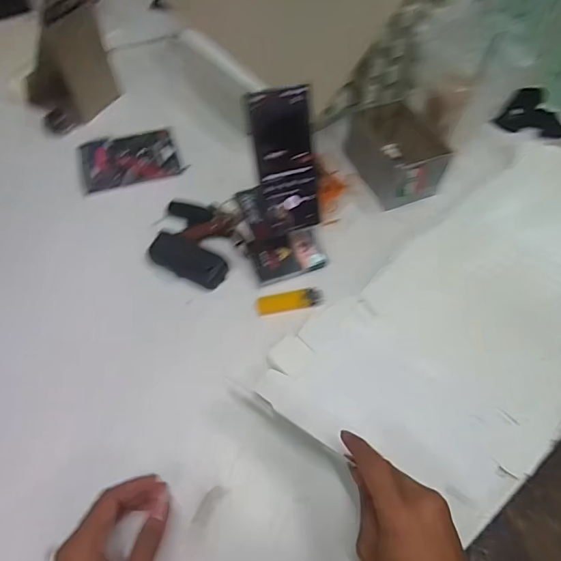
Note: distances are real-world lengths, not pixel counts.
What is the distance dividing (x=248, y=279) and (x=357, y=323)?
0.499 ft

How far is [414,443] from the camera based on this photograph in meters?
0.42

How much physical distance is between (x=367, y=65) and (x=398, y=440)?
1.928ft

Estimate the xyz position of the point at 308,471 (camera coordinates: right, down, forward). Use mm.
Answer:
(28, 196, 420)

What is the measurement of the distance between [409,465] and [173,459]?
0.785 ft

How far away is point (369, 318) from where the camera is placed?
503 millimetres

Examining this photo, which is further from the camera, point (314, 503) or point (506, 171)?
point (506, 171)

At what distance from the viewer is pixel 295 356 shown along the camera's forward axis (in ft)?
1.55

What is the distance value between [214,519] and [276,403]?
0.12 m

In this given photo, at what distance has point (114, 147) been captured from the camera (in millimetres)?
659

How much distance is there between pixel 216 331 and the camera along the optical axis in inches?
19.61

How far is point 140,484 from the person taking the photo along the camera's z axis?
1.196 ft

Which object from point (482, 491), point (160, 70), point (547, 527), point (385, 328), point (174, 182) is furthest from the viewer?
point (547, 527)

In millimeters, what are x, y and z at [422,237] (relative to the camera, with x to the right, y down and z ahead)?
(201, -61, 579)

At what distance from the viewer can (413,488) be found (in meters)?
0.33

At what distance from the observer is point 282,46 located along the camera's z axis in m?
0.79

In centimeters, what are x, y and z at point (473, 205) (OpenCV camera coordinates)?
(28.7, -11.2, 60.8)

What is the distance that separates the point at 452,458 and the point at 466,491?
0.03 metres

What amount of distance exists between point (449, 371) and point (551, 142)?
52.6 cm

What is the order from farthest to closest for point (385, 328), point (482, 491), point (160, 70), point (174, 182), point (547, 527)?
1. point (547, 527)
2. point (160, 70)
3. point (174, 182)
4. point (385, 328)
5. point (482, 491)

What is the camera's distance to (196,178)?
64.1 centimetres

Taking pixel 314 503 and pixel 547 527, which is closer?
pixel 314 503
